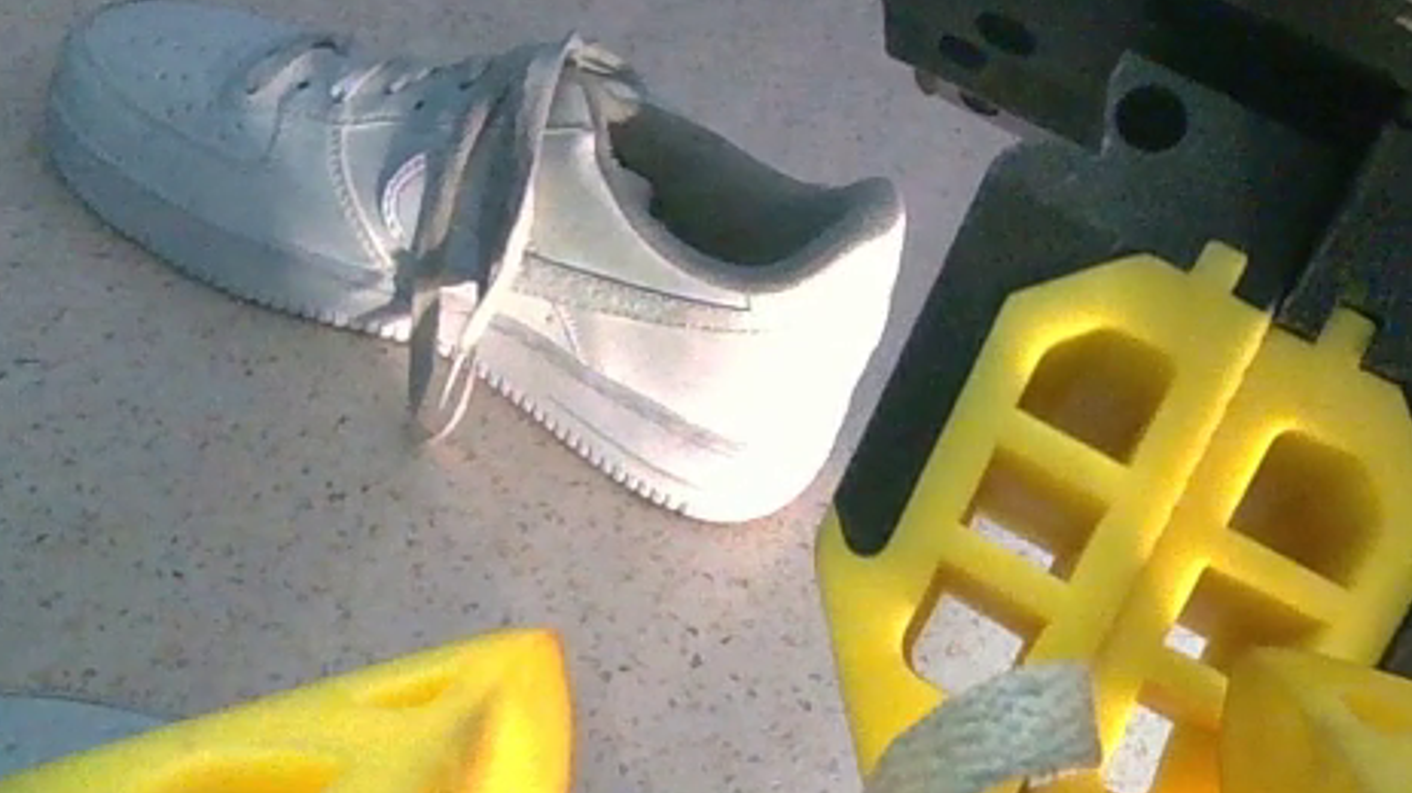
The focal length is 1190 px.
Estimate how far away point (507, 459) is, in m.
0.371
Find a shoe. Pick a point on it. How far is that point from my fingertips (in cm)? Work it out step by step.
Where the fingertips would meet: at (897, 708), depth ≈ 9.3 cm
Shoe: at (571, 245), depth ≈ 33.1 cm
Forward = object depth - fingertip depth = 33.1 - 9.3 = 23.8 cm
Right of the fingertips ≈ -8.7 cm
Down from the fingertips ≈ -4.2 cm
Straight-line distance = √(forward² + right² + down²) = √(23.8² + (-8.7)² + (-4.2)²) = 25.7 cm
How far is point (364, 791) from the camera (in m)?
0.068
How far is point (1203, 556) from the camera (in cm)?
9.5
